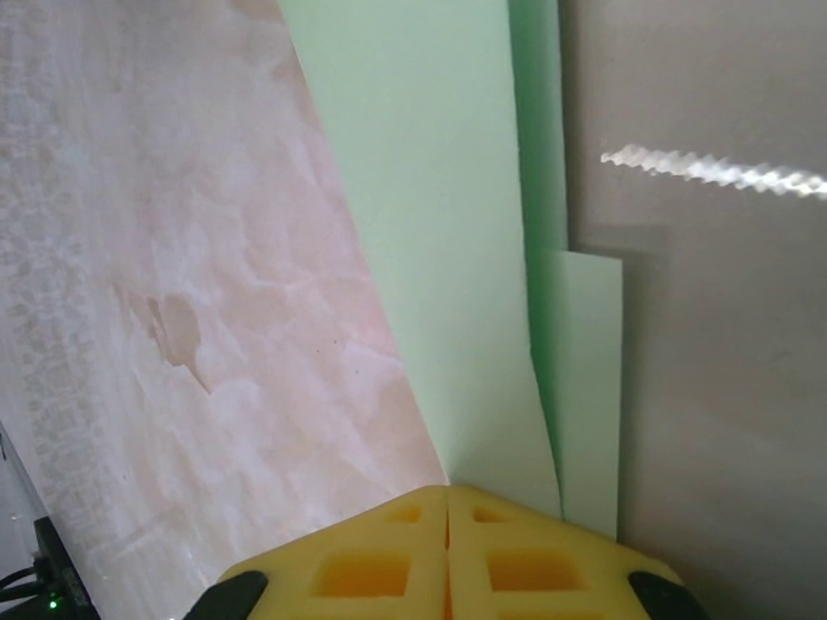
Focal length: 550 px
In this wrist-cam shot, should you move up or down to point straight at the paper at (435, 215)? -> up
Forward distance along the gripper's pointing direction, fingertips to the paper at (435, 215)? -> ~0.012 m
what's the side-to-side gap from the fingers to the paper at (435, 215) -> 0.003 m left
